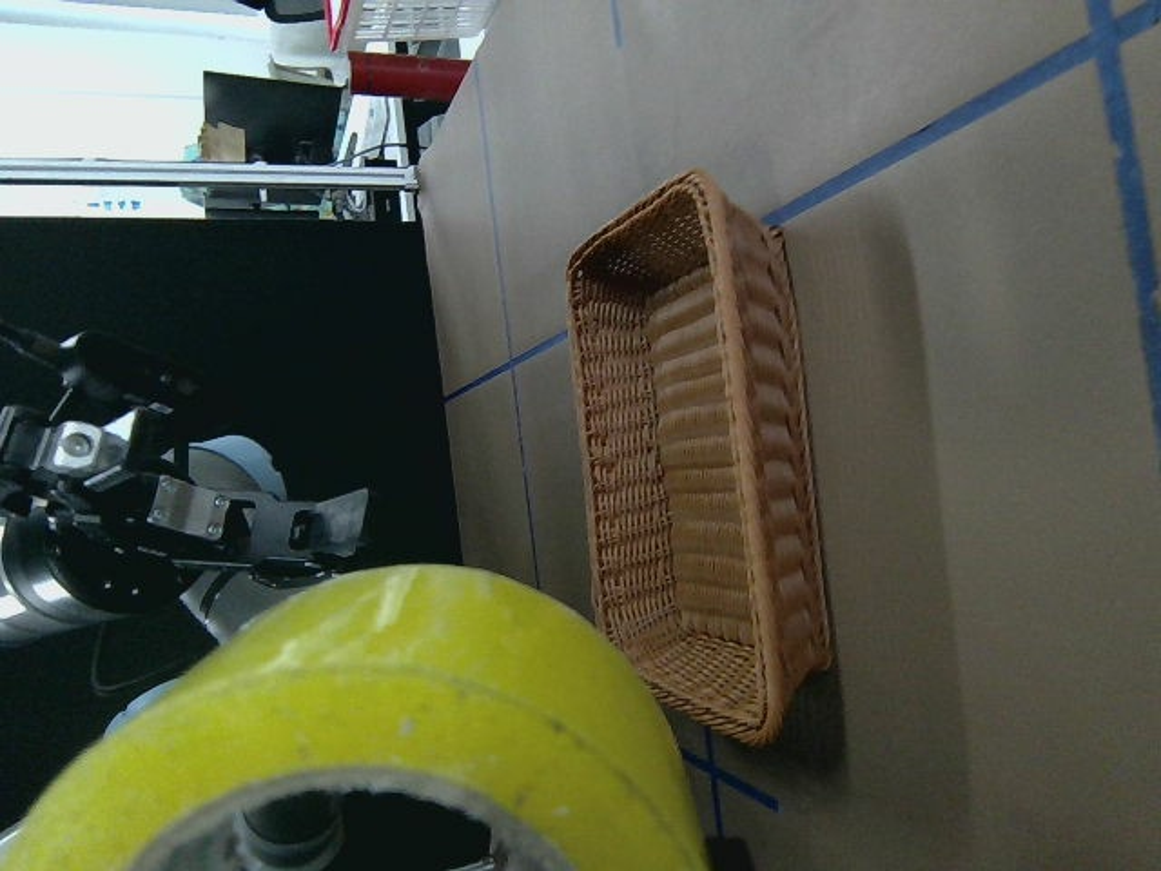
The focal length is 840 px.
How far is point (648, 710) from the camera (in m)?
0.127
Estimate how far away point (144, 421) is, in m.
0.366
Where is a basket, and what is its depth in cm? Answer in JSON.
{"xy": [682, 325], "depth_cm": 63.5}
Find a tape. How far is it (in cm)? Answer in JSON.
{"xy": [445, 685], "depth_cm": 9.9}
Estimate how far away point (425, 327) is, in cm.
148.5
